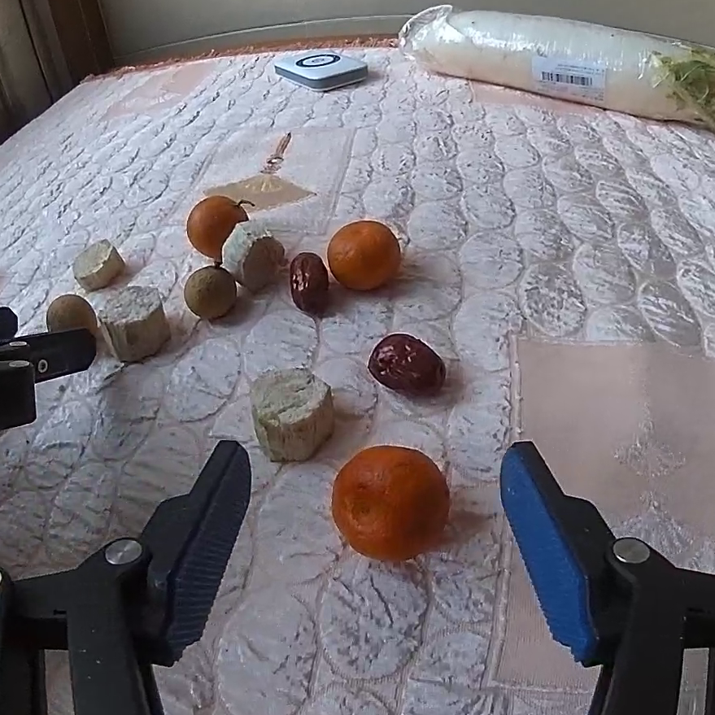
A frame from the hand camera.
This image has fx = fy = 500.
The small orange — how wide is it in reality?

0.033 m

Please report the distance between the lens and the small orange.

0.126 m

